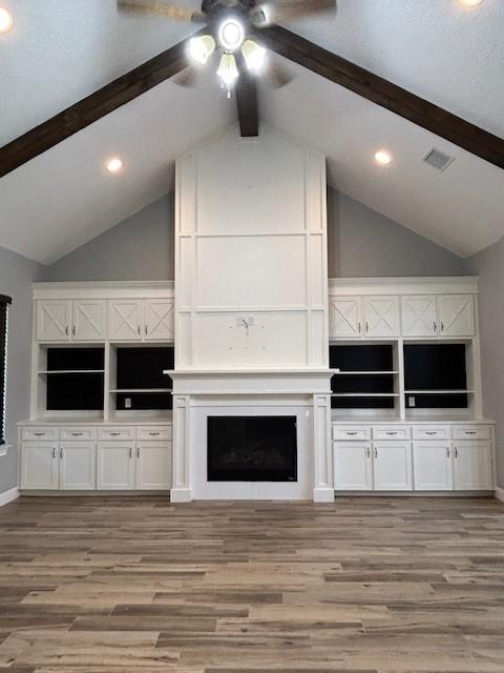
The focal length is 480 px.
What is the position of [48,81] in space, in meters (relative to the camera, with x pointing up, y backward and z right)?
(2.00, -3.77, -1.60)

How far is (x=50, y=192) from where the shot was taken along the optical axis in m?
4.97

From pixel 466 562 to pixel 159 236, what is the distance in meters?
4.92

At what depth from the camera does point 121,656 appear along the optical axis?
247cm

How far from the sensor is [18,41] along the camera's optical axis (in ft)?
11.0

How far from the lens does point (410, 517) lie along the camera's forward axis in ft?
15.6

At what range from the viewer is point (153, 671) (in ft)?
7.73

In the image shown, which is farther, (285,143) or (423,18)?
(285,143)

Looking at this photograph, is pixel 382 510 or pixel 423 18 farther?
pixel 382 510

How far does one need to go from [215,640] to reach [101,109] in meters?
4.09

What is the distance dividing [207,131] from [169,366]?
114 inches

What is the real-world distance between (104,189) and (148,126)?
954 millimetres

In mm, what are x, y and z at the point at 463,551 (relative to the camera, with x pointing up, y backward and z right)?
(-1730, -3857, 1704)

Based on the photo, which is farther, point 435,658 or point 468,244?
point 468,244

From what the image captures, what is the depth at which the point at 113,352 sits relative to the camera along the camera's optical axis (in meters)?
6.18

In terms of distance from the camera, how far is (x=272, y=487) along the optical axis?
17.7 feet

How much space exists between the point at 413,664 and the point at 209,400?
3.46 metres

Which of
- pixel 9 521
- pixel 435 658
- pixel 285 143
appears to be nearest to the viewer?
pixel 435 658

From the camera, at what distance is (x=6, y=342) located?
17.8ft

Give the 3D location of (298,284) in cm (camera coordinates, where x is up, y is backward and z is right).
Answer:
(60, -553, 54)

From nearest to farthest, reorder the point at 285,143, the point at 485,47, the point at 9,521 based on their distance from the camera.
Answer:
the point at 485,47, the point at 9,521, the point at 285,143

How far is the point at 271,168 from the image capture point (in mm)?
5641

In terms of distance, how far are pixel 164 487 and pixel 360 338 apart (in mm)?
2927
